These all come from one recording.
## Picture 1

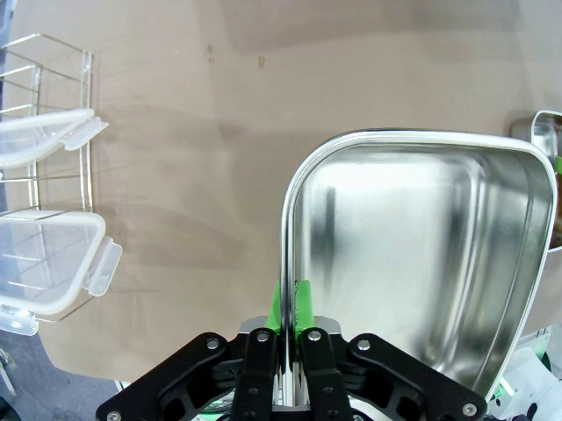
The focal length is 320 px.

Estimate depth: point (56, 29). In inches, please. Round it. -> 11 inches
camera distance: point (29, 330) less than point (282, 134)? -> yes
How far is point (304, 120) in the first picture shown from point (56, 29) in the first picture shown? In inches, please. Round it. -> 14 inches
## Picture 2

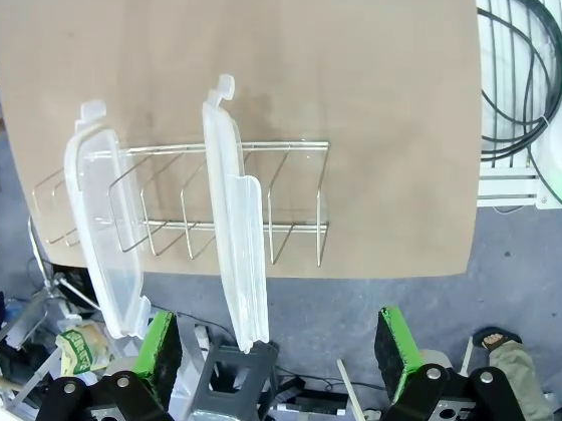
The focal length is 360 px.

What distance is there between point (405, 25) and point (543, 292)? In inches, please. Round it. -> 60 inches
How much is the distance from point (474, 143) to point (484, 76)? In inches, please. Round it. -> 6 inches
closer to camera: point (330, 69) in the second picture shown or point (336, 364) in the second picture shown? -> point (330, 69) in the second picture shown
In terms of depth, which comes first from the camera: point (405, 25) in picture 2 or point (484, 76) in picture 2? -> point (405, 25) in picture 2
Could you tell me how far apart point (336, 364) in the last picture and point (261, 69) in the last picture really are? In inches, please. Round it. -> 63 inches
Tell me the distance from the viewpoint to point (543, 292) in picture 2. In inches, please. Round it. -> 50 inches
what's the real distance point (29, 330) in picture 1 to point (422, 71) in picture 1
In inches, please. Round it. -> 19 inches
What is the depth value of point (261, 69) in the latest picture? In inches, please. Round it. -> 13 inches
